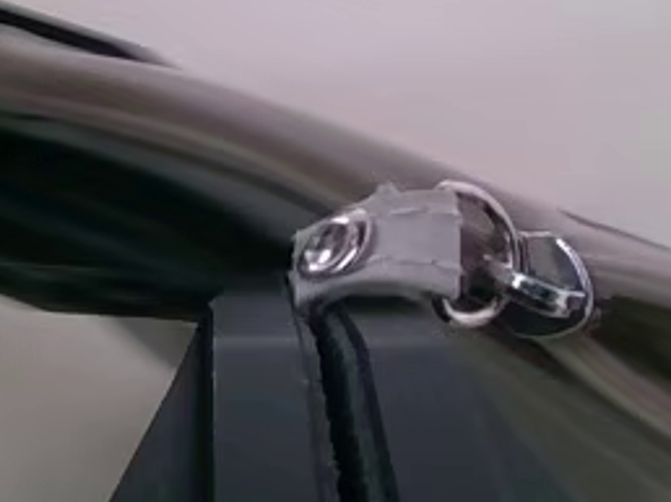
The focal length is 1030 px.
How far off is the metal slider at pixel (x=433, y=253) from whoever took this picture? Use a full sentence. In this image, the depth of the metal slider at pixel (x=433, y=253) is roughly 9.5 centimetres.
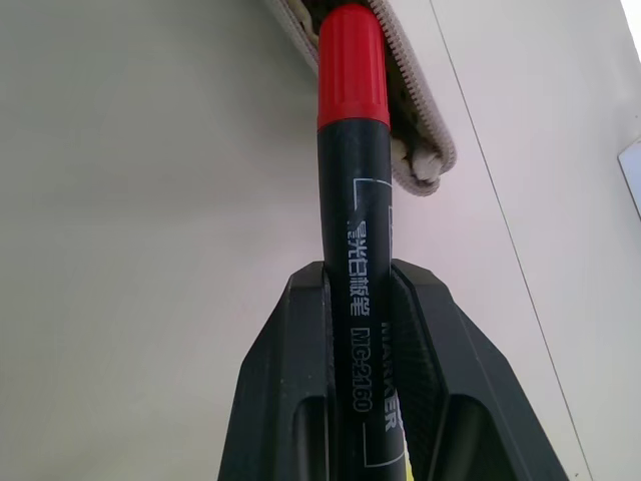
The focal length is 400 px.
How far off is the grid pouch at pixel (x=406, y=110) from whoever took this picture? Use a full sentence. In this image, the depth of the grid pouch at pixel (x=406, y=110) is roughly 11.3 centimetres.
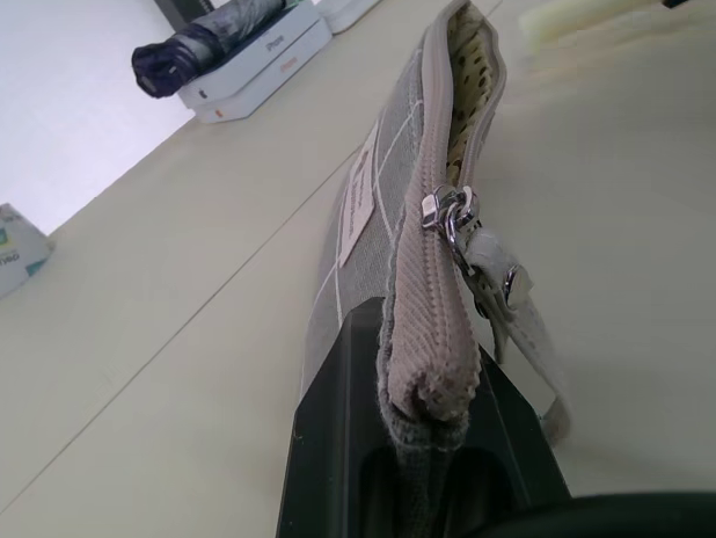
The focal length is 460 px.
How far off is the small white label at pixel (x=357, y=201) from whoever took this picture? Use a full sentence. In this image, the depth of the small white label at pixel (x=357, y=201) is roughly 15.0 centimetres.
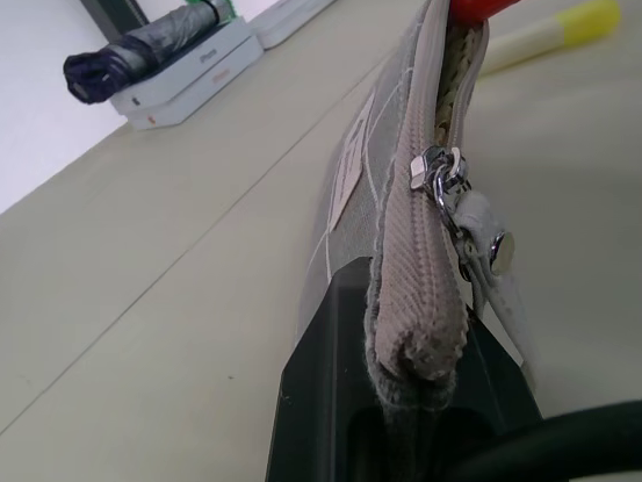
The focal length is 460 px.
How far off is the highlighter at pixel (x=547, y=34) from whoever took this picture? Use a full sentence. In this image, the depth of the highlighter at pixel (x=547, y=34) is roughly 27.9 centimetres.
